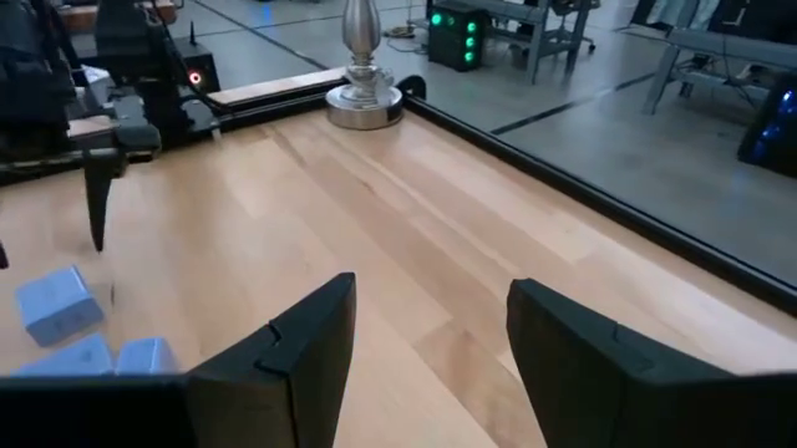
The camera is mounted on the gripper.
Query: How far does the small white-blue block at column 145, row 354 sit to either side of the jaws? [cm] Roughly is fine.
Result: Left 18cm
Query: Left of the end effector or right of it, where's the light blue block at column 84, row 359?
Result: Left
Query: Forward distance along the gripper's axis, fingertips to the small white-blue block at column 145, row 354? [cm] Roughly is fine.
Result: About 12cm
